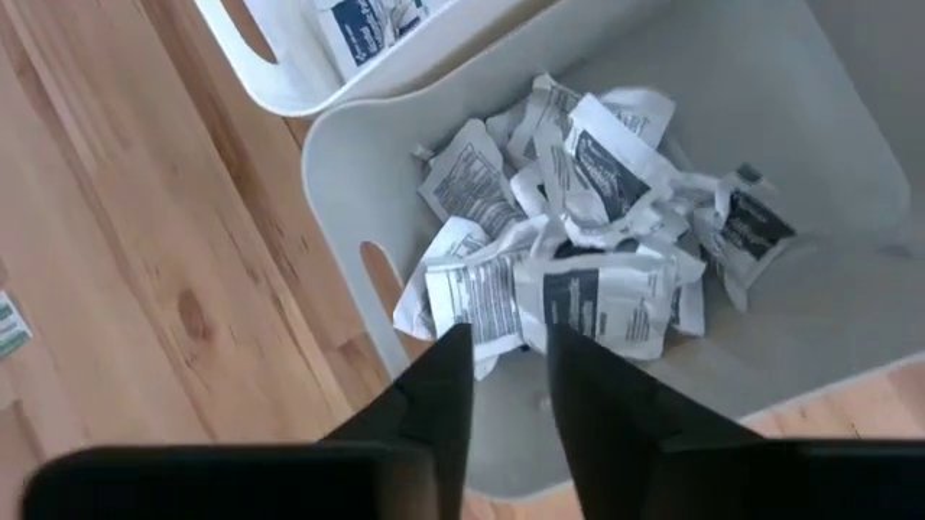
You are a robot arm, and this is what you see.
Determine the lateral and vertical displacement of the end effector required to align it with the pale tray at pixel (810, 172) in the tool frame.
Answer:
right by 12.3 cm, up by 2.4 cm
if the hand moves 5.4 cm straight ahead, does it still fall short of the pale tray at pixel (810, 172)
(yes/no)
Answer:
yes
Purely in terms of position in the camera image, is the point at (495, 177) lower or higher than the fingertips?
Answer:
higher
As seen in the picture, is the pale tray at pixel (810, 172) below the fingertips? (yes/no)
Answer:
no
